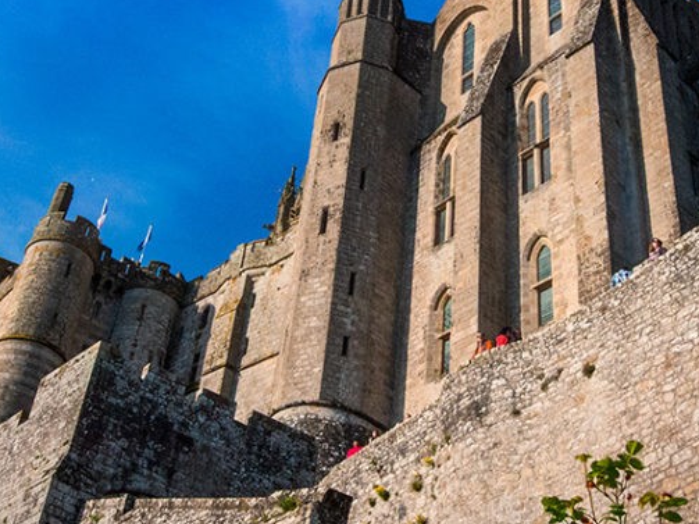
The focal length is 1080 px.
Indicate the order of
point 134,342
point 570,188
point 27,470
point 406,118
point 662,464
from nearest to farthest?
point 662,464
point 27,470
point 570,188
point 406,118
point 134,342

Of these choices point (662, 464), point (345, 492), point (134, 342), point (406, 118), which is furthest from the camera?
point (134, 342)

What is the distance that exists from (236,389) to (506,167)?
32.9 ft

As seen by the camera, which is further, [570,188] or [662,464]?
[570,188]

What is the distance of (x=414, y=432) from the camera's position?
14.8 meters

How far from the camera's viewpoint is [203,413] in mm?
19266

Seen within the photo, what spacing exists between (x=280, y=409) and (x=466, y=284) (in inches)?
196

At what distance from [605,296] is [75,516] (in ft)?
29.3

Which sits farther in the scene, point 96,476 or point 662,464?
point 96,476

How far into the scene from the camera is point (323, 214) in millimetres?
27509

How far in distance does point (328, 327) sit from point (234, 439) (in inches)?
239

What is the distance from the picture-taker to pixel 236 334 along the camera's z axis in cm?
3230

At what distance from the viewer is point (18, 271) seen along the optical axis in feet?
118

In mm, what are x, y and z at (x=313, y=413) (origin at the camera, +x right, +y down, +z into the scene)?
(-787, 3304, 23855)

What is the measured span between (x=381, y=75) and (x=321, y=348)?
9.18 metres

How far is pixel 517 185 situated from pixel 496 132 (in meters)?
1.79

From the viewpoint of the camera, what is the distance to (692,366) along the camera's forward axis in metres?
11.4

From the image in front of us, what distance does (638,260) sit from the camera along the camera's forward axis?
21.9m

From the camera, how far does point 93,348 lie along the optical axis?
18.7m

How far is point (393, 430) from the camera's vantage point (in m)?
15.3

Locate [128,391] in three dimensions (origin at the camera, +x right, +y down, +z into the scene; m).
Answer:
(-3.75, 2.19, 18.56)

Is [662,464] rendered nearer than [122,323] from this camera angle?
Yes

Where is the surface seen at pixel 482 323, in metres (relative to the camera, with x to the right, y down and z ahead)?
(2.85, 1.30, 23.06)
